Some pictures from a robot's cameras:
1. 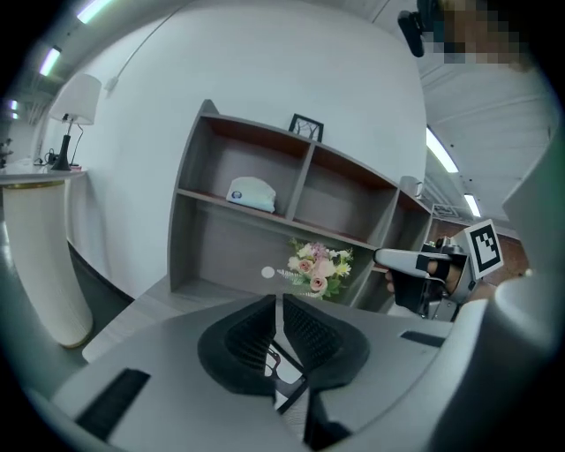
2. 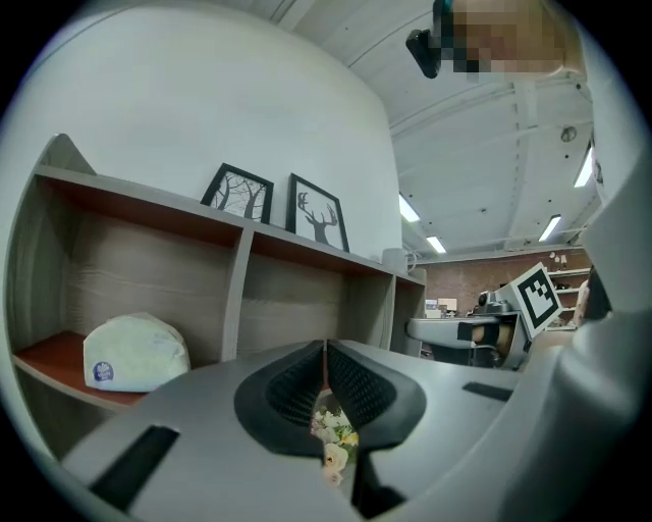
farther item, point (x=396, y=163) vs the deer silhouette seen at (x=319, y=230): point (x=396, y=163)
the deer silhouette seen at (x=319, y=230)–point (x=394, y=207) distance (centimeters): 53.9
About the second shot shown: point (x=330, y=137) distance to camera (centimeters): 44.8
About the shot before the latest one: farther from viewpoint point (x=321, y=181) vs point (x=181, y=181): point (x=321, y=181)
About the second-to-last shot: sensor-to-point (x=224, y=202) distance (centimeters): 30.8
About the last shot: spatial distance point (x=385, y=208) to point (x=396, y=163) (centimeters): 161.3
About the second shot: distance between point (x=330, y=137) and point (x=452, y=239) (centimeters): 425.3
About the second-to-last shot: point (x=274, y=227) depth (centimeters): 45.0
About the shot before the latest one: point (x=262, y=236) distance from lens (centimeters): 46.5
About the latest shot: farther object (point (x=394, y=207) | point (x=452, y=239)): point (x=452, y=239)
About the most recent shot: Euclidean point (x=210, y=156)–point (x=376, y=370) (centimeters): 39.2
